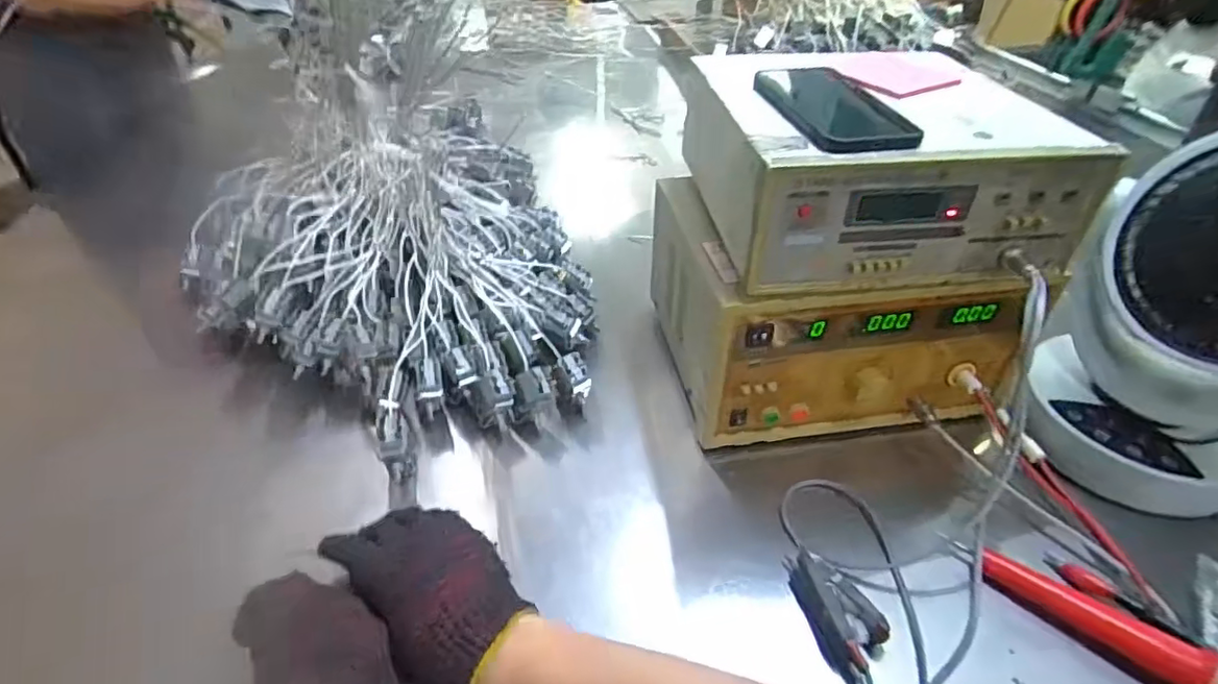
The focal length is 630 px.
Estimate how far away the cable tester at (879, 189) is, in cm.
55.5
